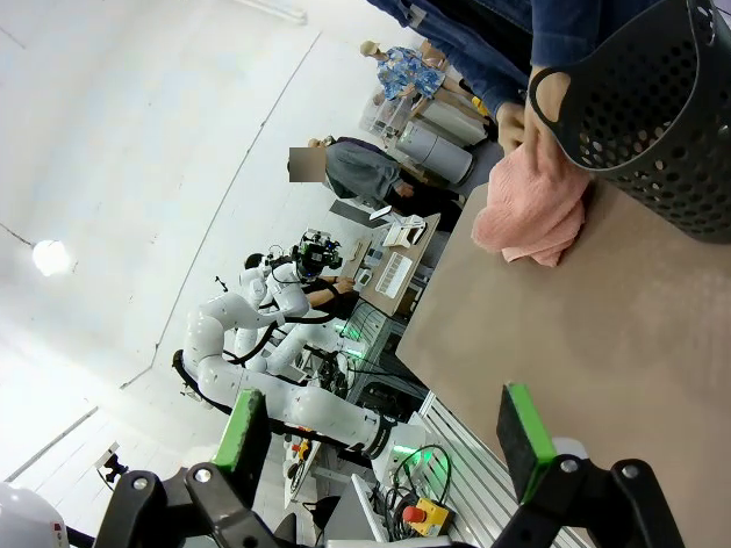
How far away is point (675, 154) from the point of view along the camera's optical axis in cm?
26.8

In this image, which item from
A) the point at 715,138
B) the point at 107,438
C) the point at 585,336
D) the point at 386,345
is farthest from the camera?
the point at 107,438

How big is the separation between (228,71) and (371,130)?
1555mm

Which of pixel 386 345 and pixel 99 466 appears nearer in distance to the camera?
pixel 99 466

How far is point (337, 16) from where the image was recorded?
374.8 cm

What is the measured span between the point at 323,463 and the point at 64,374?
8.858 ft

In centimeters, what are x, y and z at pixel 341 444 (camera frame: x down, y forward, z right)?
(45.9, 107.2, -6.6)

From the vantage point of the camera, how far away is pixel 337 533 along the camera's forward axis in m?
1.275

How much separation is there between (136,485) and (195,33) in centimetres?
453.3

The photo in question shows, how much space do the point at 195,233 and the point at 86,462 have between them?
2321 millimetres

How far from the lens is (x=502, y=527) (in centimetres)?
66.4

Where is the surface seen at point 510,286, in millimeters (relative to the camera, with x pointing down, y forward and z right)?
(24, 820, 295)

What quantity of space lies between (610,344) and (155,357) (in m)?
4.270

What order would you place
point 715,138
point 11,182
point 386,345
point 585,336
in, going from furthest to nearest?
point 11,182, point 386,345, point 585,336, point 715,138

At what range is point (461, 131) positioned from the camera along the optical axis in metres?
3.812

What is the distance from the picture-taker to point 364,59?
3939mm

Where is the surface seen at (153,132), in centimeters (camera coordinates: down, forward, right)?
(-138.4, 359.2, -205.9)

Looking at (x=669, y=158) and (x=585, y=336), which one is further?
(x=585, y=336)

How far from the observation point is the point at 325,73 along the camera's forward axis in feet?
12.740

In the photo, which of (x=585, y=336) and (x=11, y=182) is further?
(x=11, y=182)

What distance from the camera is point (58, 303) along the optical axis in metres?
3.581

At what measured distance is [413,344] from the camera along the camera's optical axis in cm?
119.5

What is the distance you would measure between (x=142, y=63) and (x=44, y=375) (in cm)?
314.9
